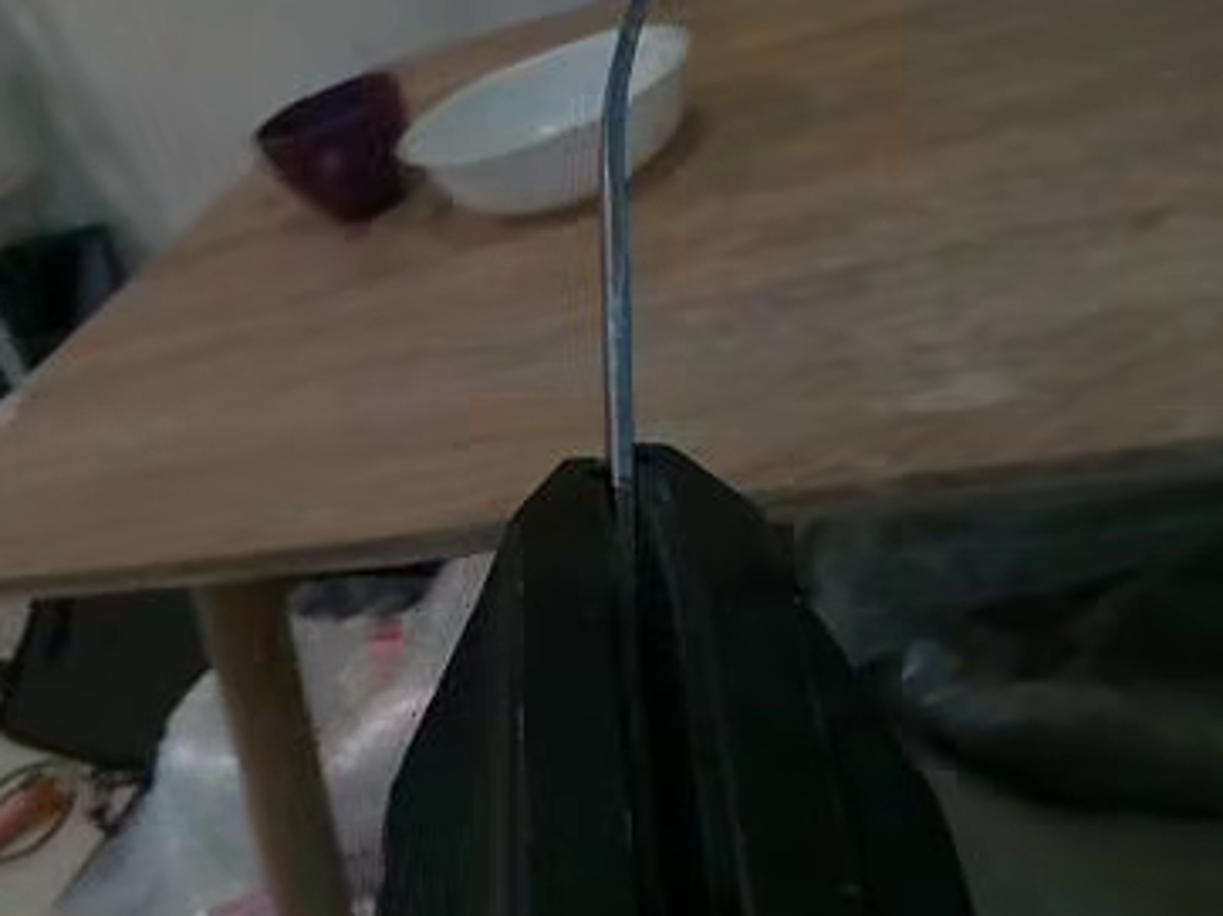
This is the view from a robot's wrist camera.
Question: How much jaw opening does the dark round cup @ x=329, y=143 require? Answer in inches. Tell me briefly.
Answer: Probably around 2.7 inches.

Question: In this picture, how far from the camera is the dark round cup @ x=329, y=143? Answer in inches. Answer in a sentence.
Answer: That's 28.2 inches.

